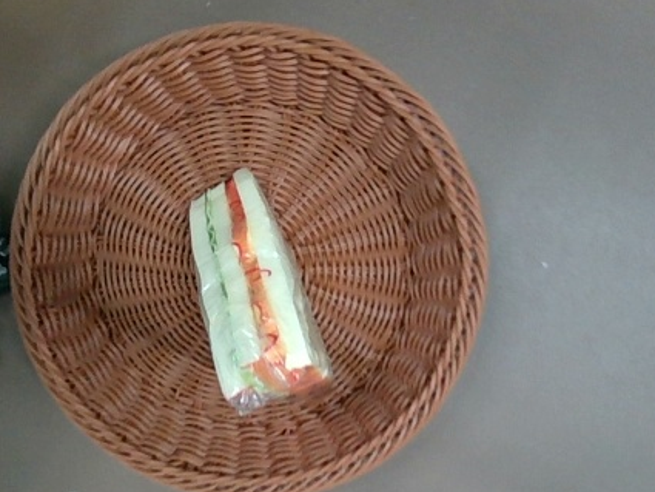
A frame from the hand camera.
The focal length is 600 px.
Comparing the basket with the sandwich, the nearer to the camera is the sandwich.
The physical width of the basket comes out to 11in.
